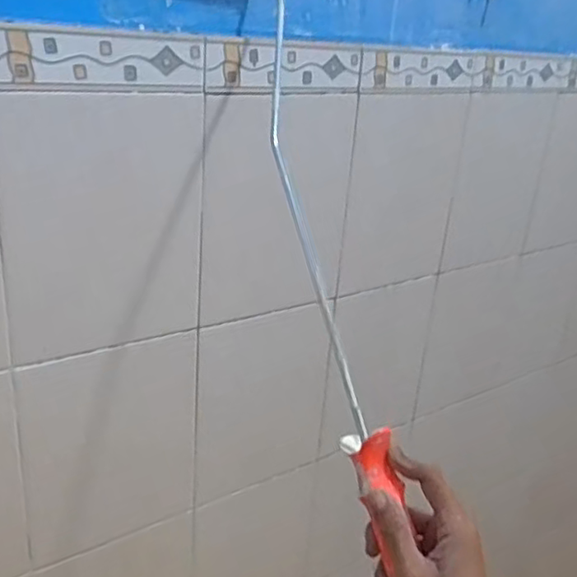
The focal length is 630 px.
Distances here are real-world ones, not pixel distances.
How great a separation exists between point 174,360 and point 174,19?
34.6 cm

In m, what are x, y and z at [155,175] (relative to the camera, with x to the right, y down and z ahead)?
(-0.130, -0.110, 0.607)

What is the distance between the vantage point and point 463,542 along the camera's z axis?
1.408 ft

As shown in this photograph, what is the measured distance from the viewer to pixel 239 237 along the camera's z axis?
680 millimetres

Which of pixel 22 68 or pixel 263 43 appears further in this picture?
pixel 263 43

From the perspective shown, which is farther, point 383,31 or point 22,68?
point 383,31

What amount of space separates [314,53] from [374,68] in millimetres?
86

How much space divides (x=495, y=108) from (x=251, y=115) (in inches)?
16.64

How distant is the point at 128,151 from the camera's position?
0.583 metres

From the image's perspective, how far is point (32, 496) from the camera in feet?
2.101

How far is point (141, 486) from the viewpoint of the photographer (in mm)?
723

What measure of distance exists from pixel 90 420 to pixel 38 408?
6.1 centimetres

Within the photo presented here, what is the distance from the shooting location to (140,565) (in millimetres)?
777

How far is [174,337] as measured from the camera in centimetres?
67.4

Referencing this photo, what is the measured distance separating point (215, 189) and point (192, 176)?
1.19 inches

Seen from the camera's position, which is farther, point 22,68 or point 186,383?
point 186,383

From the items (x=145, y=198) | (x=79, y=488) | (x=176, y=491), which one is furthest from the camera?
(x=176, y=491)

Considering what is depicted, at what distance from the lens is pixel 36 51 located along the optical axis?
19.76 inches

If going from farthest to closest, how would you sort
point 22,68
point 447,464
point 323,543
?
point 447,464 → point 323,543 → point 22,68

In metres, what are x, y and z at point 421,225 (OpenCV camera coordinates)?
(0.189, -0.090, 0.910)

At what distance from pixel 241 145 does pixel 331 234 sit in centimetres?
18.7

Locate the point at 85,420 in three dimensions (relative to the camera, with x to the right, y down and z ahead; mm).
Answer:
(-213, 138, 645)

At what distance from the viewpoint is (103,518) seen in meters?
0.709
